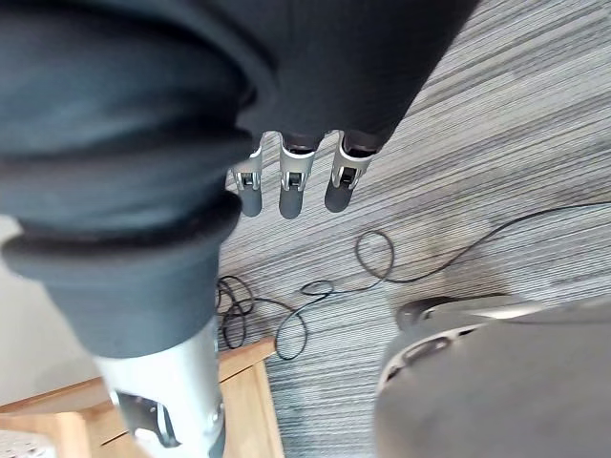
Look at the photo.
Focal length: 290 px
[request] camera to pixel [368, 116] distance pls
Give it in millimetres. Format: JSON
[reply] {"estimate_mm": 74}
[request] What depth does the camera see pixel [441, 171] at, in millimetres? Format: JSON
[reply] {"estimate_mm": 549}
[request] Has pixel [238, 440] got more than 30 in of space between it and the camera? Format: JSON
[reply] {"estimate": false}
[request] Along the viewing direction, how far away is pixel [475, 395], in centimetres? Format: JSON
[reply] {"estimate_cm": 13.3}
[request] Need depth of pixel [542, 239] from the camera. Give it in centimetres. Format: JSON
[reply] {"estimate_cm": 47.9}
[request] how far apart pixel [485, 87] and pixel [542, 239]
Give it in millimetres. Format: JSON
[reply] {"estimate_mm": 294}
